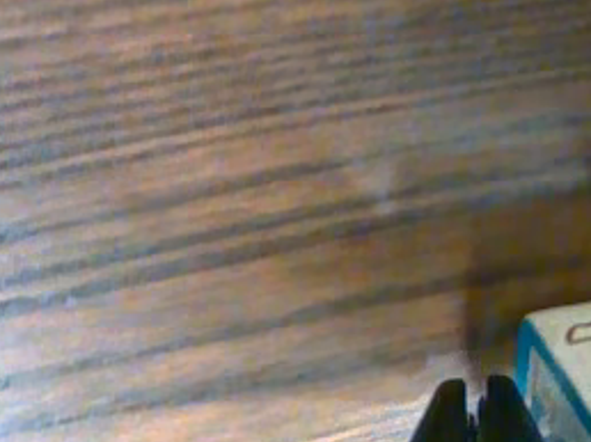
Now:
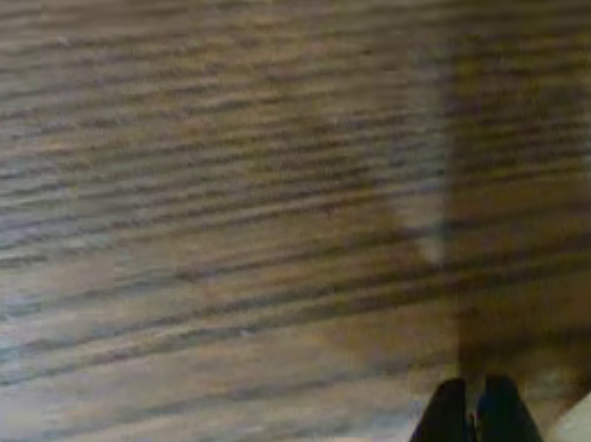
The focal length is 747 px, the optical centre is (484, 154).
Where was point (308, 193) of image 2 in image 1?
[121, 141]
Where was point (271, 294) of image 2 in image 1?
[95, 255]
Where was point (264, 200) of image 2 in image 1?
[70, 151]
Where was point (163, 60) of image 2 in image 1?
out of view
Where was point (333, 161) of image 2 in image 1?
[146, 104]
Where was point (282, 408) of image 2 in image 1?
[129, 378]
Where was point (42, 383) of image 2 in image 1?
out of view
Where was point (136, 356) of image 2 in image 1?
out of view
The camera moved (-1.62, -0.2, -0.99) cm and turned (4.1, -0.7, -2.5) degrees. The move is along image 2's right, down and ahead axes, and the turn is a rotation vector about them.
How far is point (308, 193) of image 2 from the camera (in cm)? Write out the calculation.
Same point in image 1: (121, 141)
Lens distortion: small
Without the rotation = (121, 141) rotated by (-4.1, 0.7, 2.5) degrees = (132, 179)
Shift in x = 132 - 308 = -176 px
Pixels from centre = 132 - 484 = -352 px
Depth = (focal length * move right - pixels from centre * move ahead) / shift = (747 * (-1.62) - (-352) * (-0.99)) / (-176) = (-1210.14 - 348.48) / (-176) = -1558.62 / (-176) = 8.9 cm
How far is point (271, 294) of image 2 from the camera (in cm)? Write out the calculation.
Same point in image 1: (95, 255)
Lens distortion: small
Without the rotation = (95, 255) rotated by (-4.1, 0.7, 2.5) degrees = (97, 292)
Shift in x = 97 - 271 = -174 px
Pixels from centre = 97 - 484 = -387 px
Depth = (focal length * move right - pixels from centre * move ahead) / shift = (747 * (-1.62) - (-387) * (-0.99)) / (-174) = (-1210.14 - 383.13) / (-174) = -1593.27 / (-174) = 9.2 cm
